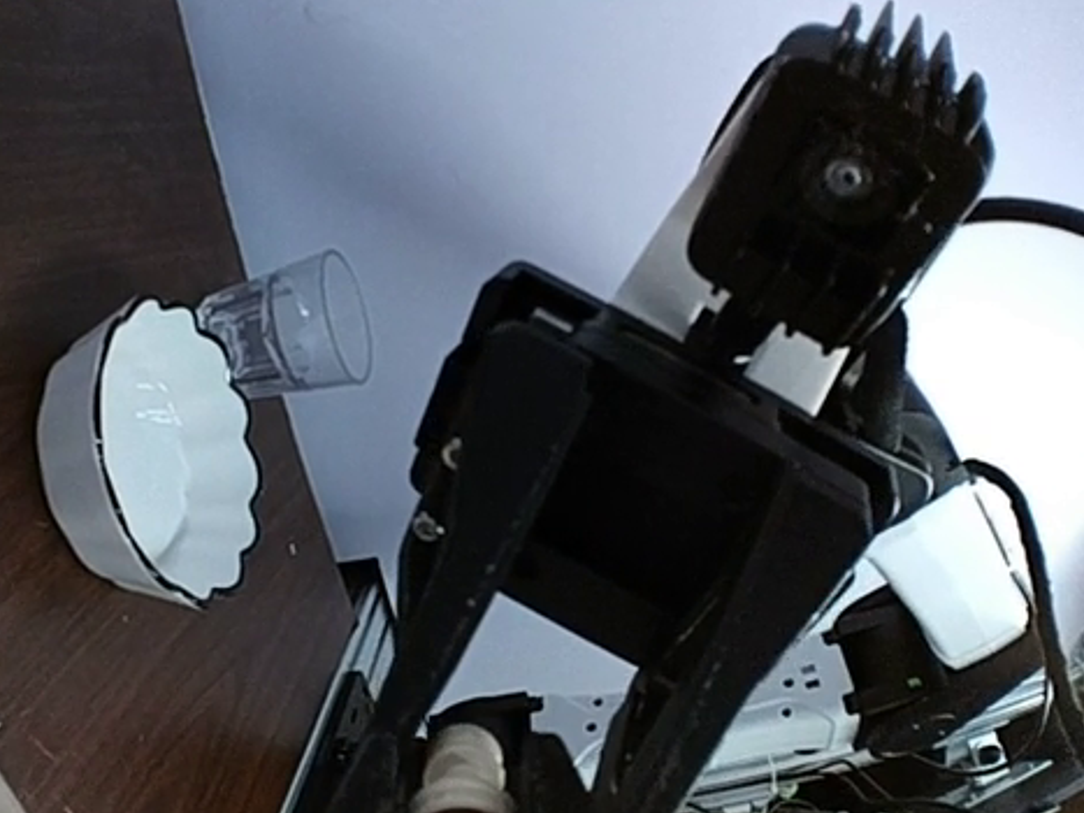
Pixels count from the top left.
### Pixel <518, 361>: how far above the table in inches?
8

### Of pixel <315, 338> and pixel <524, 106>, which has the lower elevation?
pixel <315, 338>

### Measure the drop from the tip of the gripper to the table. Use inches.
8

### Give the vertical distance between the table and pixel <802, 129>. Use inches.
10

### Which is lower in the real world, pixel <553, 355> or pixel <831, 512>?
pixel <553, 355>

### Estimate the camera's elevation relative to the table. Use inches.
9

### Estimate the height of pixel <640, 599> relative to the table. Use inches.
9

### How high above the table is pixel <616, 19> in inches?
12

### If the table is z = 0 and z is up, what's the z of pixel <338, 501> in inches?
0

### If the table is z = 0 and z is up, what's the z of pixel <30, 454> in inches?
0

